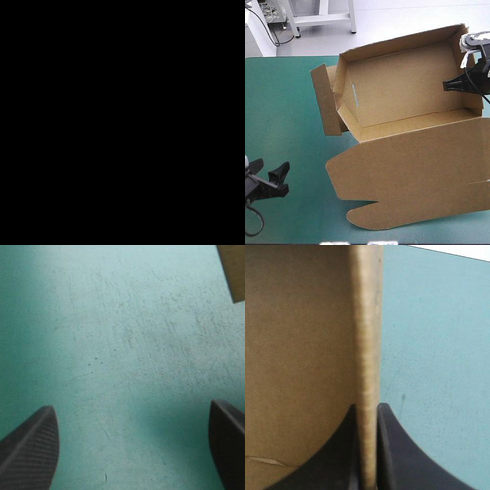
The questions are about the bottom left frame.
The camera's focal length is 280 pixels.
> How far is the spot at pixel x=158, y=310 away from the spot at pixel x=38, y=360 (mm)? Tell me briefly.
It comes to 202 millimeters.
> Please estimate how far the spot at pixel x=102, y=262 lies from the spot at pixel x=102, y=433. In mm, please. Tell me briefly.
approx 331 millimeters
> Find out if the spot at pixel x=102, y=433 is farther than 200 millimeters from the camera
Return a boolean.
true
